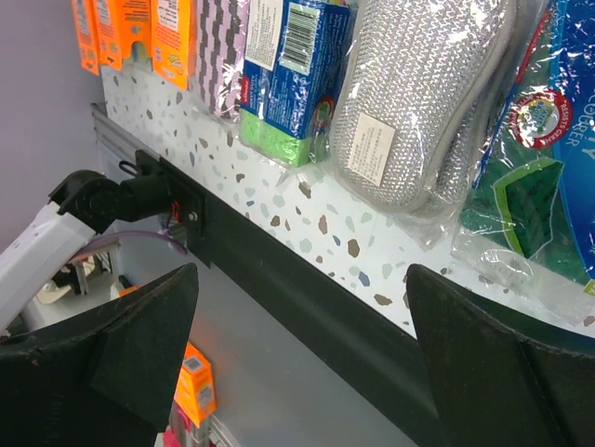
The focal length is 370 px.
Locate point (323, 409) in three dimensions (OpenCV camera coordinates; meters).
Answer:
(0.023, 0.232, 0.469)

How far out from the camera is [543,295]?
0.198 meters

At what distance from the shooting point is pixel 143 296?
10.4 centimetres

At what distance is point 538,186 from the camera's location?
0.170 meters

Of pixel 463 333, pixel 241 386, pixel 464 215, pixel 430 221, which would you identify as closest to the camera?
pixel 463 333

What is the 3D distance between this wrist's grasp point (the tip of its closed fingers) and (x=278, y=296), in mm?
318

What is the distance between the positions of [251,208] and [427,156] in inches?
10.81

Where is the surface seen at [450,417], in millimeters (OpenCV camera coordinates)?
(42, 55, 105)

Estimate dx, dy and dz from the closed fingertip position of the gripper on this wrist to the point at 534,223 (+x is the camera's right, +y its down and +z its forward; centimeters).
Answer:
(11.3, -2.1, 2.8)

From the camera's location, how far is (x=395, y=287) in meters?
0.333

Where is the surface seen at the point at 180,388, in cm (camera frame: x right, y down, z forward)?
(-24.2, 31.1, 70.9)

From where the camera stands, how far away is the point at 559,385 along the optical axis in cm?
6.0

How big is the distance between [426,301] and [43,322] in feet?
10.336

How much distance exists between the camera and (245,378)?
59.9 centimetres

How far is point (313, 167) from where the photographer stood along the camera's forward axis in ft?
0.978

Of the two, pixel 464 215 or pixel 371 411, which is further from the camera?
pixel 371 411

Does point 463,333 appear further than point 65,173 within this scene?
No

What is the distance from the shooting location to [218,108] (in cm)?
33.8

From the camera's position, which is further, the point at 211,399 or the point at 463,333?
the point at 211,399

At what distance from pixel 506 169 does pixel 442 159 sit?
1.49 inches

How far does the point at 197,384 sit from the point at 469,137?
0.645 m

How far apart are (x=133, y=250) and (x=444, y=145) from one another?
0.754m

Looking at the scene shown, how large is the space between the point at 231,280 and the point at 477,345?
1.539 feet

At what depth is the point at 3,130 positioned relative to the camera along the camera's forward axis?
0.624m

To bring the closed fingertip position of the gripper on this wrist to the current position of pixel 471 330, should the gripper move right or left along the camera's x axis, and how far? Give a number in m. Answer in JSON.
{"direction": "right", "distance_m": 0.043}

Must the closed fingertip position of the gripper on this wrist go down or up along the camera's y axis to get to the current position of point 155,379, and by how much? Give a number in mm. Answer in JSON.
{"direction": "down", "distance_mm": 26}

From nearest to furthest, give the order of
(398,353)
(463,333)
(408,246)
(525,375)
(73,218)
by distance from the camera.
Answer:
(525,375) < (463,333) < (408,246) < (398,353) < (73,218)
